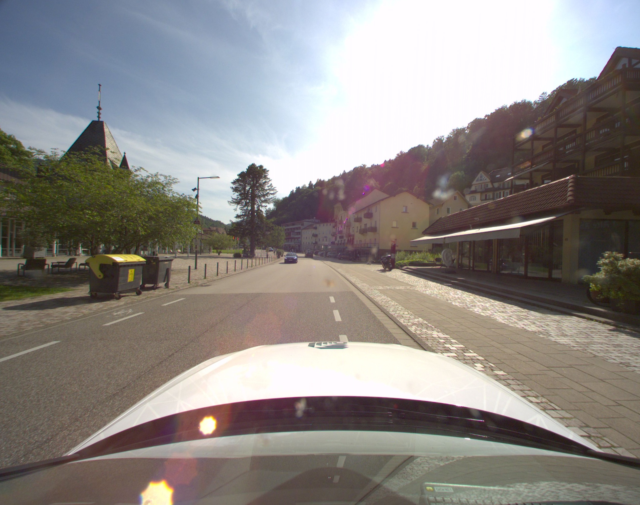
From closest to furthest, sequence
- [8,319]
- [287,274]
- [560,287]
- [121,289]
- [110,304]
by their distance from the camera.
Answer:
[8,319] < [110,304] < [121,289] < [560,287] < [287,274]

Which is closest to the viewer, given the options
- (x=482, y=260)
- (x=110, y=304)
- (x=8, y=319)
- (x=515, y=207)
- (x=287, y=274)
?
(x=8, y=319)

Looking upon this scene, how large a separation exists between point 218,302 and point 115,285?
3431 millimetres

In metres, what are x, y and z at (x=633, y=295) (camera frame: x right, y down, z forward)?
(6.92, 0.98, 5.37)

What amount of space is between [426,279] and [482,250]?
7695mm

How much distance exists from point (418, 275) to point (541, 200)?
7415 mm

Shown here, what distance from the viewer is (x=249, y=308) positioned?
6.73 metres

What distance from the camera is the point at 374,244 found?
51.2 metres

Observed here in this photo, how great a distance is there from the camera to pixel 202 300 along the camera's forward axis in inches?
310

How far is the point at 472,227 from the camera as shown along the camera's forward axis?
15.0 m

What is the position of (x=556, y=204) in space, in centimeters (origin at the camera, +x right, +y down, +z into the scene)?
(898, -180, 928)

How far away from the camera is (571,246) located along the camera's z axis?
10070 mm

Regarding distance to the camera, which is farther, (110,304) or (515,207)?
(515,207)

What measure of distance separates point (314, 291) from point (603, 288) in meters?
7.95

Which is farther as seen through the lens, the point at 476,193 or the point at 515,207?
the point at 476,193

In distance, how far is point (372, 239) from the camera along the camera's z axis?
5220 centimetres

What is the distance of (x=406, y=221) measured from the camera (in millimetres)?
49699

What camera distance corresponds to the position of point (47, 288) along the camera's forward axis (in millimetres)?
8597

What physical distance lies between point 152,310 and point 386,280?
10465 millimetres

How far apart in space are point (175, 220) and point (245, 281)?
6.39 meters

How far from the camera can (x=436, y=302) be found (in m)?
7.48

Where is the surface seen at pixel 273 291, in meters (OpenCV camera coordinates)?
(-2.03, 1.60, 9.51)

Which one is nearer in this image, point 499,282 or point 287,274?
point 499,282
